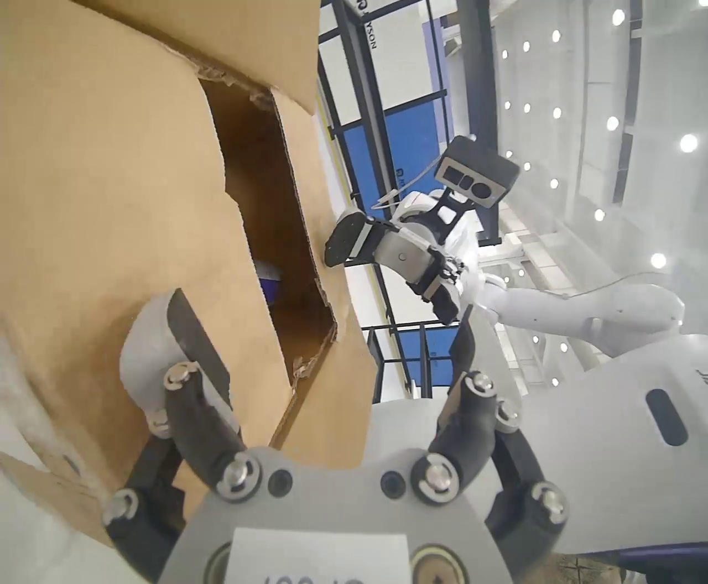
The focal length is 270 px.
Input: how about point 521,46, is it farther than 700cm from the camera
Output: no
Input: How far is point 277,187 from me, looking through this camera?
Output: ~30.9cm
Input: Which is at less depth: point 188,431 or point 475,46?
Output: point 188,431
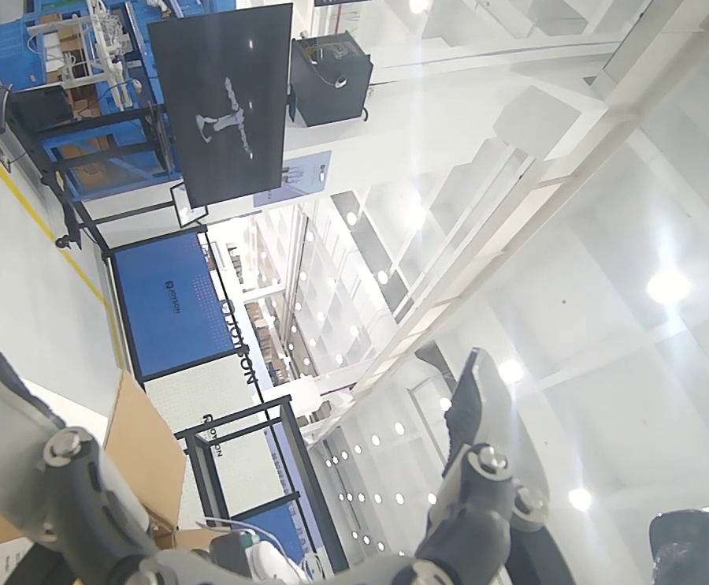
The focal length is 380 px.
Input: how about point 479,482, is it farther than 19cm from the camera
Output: no
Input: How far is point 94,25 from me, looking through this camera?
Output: ~235.7cm
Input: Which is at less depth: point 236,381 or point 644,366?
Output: point 236,381
